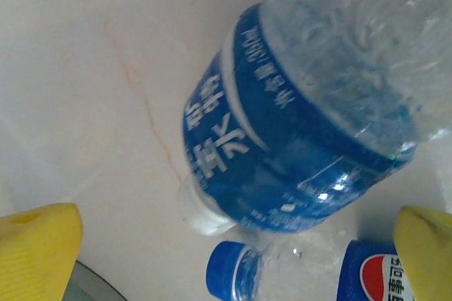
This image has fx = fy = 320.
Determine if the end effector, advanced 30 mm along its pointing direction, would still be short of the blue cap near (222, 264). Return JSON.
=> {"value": true}
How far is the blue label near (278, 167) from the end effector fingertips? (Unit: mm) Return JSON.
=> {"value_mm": 27}
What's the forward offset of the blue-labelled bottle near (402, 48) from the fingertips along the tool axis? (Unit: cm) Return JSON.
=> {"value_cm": 4}
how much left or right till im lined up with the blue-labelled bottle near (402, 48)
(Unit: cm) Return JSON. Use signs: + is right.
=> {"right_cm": 6}
